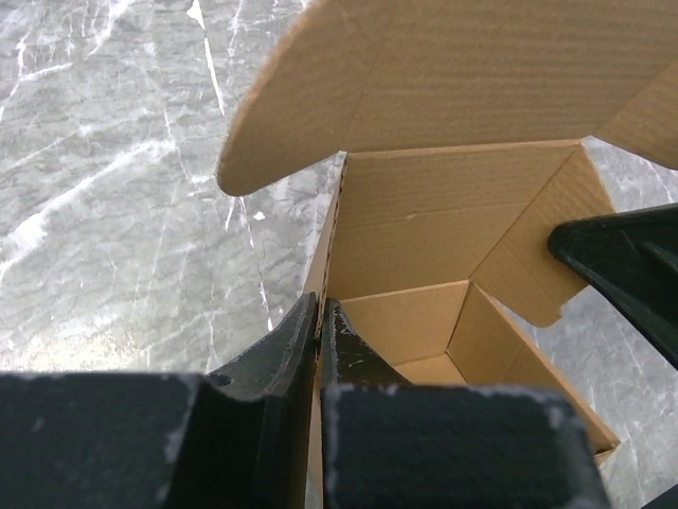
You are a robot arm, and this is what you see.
- depth from camera for the spot at (629, 27)
Answer in mm.
- 115 mm.
- depth from camera for the spot at (431, 270)
Answer in mm.
- 206 mm.
- depth from camera for the spot at (479, 108)
Answer in mm.
- 125 mm.
- depth from camera for the spot at (277, 152)
Answer in mm.
- 106 mm.
